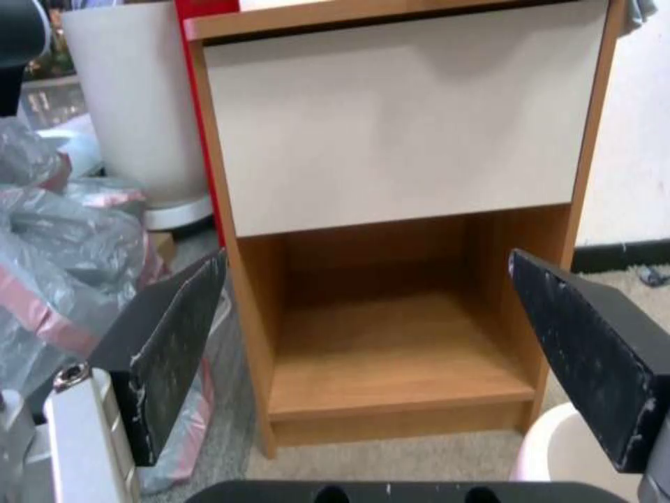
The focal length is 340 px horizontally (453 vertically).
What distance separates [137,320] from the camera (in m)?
0.087

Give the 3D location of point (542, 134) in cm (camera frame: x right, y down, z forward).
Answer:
(20.3, -8.7, 33.8)

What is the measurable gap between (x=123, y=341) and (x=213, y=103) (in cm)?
28.6

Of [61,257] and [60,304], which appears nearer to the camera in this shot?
[60,304]

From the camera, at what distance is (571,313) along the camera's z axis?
0.091m

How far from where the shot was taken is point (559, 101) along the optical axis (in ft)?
1.069

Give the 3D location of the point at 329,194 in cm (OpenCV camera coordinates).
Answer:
(-0.9, -4.5, 36.2)

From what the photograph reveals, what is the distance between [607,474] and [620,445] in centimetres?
19.5

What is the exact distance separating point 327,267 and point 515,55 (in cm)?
49.2

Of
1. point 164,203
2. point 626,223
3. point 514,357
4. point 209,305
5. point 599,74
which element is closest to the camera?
point 209,305

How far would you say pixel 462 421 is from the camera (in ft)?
1.631

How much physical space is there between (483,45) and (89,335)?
1.765ft

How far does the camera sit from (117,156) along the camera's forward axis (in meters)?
0.916

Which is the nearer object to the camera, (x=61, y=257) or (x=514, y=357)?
(x=514, y=357)

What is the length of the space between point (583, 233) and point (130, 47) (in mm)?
1101

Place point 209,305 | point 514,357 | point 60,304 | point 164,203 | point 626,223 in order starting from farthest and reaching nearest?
point 164,203, point 626,223, point 514,357, point 60,304, point 209,305

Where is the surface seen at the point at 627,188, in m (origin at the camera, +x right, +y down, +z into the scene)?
(0.609, -0.099, 0.716)

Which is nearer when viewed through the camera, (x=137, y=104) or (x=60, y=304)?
(x=60, y=304)

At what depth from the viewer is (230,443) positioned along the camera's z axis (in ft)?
1.774

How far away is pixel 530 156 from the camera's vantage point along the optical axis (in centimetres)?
34.7

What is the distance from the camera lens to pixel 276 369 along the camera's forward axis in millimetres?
535

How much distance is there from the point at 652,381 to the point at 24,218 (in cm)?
90.7

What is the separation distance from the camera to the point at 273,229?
37.8 centimetres
